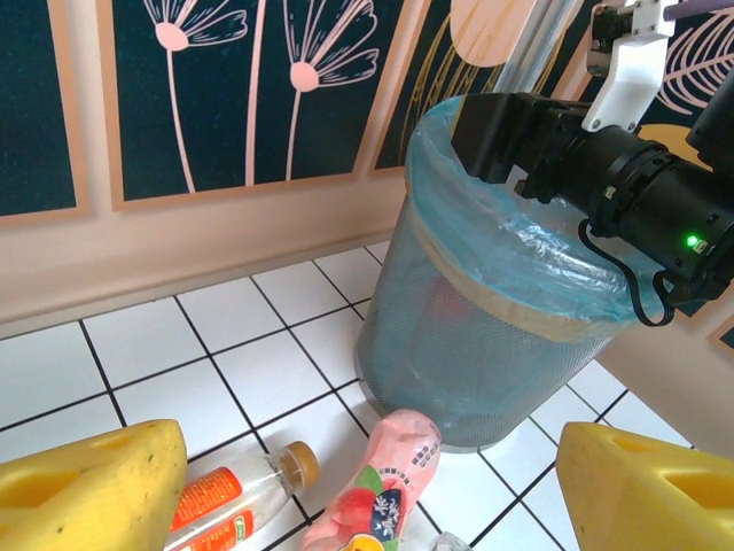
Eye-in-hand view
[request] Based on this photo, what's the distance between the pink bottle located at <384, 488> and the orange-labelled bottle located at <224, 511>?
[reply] around 0.128 meters
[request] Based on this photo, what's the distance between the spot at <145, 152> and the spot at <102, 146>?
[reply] around 0.038 meters
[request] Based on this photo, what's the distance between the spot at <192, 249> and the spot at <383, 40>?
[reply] around 0.343 meters
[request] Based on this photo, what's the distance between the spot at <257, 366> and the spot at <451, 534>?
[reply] around 0.257 meters
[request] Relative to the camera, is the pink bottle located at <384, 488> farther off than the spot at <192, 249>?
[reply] no
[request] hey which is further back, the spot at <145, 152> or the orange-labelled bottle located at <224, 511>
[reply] the spot at <145, 152>
